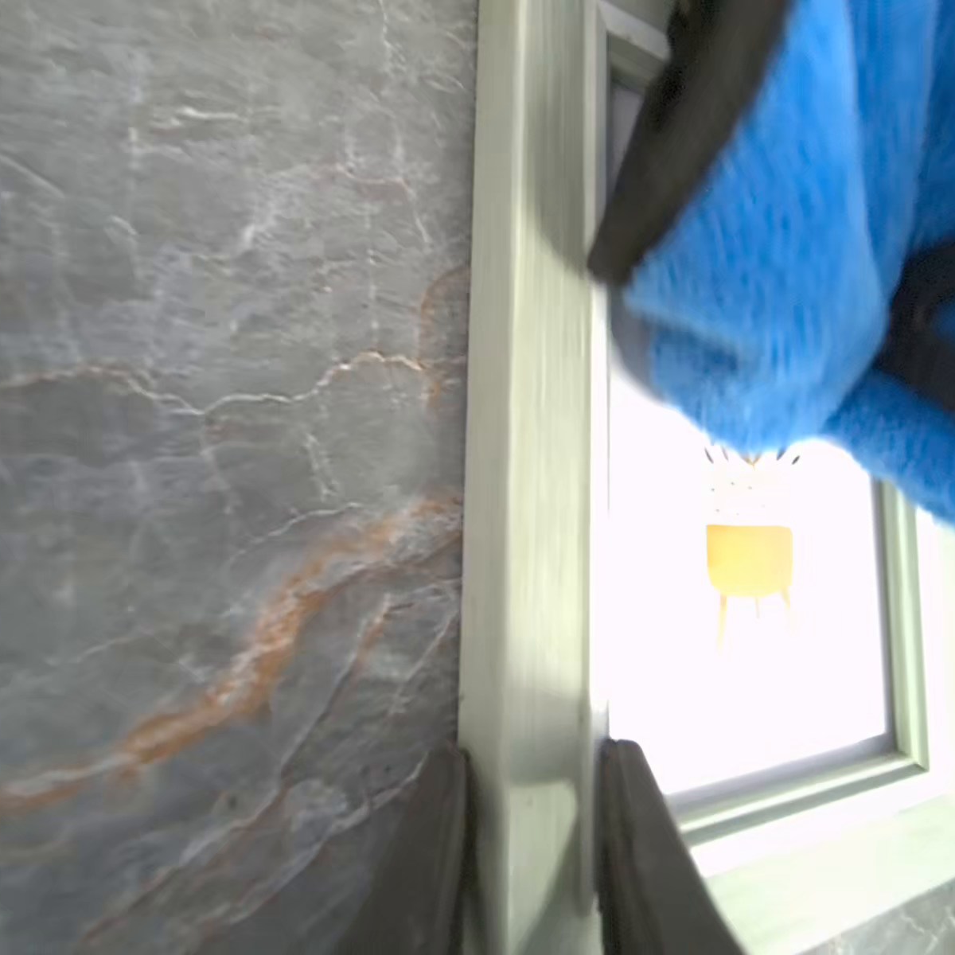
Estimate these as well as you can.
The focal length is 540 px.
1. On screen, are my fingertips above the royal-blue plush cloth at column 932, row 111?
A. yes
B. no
B.
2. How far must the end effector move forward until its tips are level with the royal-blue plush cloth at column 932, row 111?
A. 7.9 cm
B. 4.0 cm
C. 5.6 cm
B.
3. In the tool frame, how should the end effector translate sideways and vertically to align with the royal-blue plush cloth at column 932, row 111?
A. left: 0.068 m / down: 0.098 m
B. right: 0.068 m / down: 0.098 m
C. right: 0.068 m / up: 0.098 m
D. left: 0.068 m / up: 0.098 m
C.
